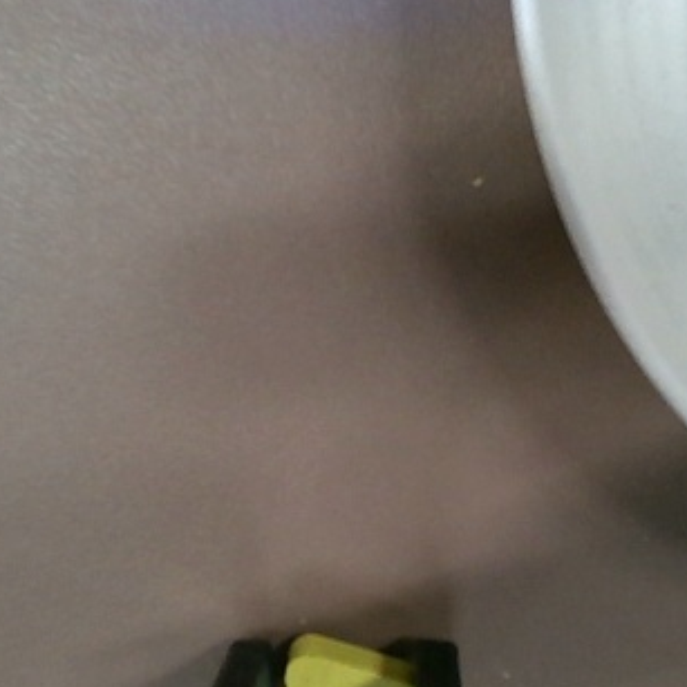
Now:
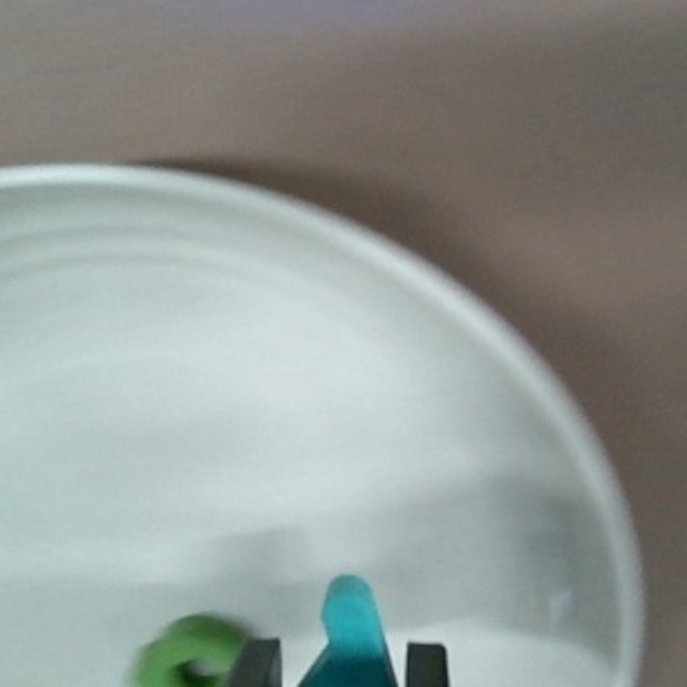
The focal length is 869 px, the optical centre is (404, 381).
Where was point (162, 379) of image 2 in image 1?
out of view
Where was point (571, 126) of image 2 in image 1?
out of view
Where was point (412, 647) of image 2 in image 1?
on the gripper
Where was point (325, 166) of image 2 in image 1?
out of view
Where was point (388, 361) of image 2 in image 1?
out of view
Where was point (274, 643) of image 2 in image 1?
on the gripper
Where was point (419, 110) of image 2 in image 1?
out of view
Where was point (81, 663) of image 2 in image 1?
out of view
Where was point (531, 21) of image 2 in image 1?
out of view
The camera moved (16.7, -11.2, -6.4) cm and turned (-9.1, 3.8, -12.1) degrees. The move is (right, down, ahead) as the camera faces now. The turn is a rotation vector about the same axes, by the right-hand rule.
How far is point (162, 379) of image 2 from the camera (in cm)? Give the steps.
Same point in image 1: out of view, so can't triangulate
Estimated depth ≈ 17.1 cm
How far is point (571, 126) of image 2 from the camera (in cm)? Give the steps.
Same point in image 1: out of view, so can't triangulate
Estimated depth ≈ 16.0 cm
